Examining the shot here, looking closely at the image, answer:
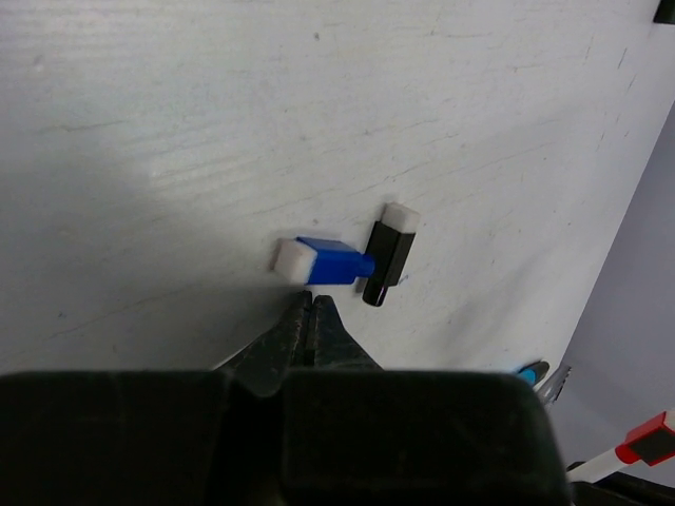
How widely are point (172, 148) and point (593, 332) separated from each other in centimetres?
67.0

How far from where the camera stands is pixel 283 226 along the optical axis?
13.0cm

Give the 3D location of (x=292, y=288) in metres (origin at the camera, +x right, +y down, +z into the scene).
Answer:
(-0.013, 0.011, 0.145)

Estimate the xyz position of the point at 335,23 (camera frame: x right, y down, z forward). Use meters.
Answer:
(0.002, -0.063, 0.112)

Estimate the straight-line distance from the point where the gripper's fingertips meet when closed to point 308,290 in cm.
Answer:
0.5

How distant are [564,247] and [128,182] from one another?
36.7cm

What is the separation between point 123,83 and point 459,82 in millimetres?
124

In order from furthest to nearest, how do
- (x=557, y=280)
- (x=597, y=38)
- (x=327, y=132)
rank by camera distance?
(x=557, y=280) > (x=597, y=38) > (x=327, y=132)

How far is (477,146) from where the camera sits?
0.621 ft

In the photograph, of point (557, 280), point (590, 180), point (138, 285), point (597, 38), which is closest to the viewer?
point (138, 285)

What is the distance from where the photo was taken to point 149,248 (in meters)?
0.103

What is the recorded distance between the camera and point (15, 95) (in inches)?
2.88

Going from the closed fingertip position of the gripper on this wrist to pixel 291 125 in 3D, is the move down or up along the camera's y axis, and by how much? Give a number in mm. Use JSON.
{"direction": "up", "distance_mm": 54}

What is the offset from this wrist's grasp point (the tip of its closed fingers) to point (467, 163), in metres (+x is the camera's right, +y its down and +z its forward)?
(0.069, -0.060, 0.040)

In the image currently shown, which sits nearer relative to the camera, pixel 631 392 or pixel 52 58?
pixel 52 58

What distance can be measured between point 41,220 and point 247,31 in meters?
0.062

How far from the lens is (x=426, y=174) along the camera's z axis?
0.171 metres

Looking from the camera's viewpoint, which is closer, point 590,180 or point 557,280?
point 590,180

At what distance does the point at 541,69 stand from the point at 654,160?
0.376 metres

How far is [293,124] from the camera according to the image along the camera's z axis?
0.116m

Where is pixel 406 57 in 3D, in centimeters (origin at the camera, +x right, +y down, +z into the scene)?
(2.5, -6.6, 13.5)

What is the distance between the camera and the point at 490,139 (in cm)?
19.6

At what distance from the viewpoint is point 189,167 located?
0.101 metres

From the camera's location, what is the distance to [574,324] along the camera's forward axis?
0.553 meters

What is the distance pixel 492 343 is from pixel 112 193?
31.1 cm

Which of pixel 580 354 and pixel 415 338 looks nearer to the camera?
pixel 415 338

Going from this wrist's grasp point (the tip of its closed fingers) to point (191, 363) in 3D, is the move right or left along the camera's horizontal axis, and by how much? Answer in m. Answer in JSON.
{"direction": "left", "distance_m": 0.037}
